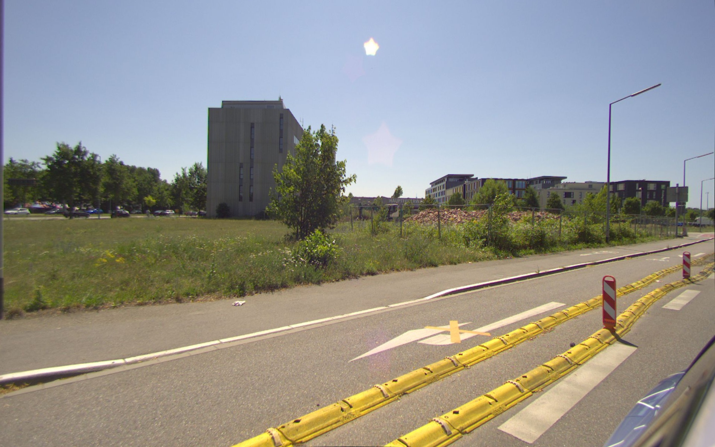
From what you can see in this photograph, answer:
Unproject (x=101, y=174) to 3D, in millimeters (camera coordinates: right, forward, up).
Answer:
(-36538, 53679, 6313)

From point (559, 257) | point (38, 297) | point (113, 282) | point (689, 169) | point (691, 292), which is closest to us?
point (38, 297)

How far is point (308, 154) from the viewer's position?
1608 centimetres

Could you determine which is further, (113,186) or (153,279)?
(113,186)

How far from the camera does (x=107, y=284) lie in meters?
6.62

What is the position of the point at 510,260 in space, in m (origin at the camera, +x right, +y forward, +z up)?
(5.48, 12.82, -1.37)

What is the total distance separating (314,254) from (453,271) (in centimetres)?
380

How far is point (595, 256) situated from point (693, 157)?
38655 mm

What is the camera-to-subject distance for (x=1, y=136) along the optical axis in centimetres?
477

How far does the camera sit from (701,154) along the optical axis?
40190mm

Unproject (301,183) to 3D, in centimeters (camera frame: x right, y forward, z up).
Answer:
(-231, 1660, 157)

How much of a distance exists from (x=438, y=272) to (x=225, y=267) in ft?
17.6

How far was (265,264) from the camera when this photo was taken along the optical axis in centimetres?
829

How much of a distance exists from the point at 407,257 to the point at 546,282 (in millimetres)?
3669

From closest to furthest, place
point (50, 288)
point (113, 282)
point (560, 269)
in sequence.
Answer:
point (50, 288) → point (113, 282) → point (560, 269)

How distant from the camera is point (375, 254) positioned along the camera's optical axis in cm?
1116

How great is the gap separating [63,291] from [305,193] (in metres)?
11.0

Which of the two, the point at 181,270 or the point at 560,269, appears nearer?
the point at 181,270

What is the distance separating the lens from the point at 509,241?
51.2 feet

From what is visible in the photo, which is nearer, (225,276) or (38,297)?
(38,297)

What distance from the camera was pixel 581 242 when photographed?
1960 cm

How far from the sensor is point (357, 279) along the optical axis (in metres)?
8.58

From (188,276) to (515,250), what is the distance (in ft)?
41.5
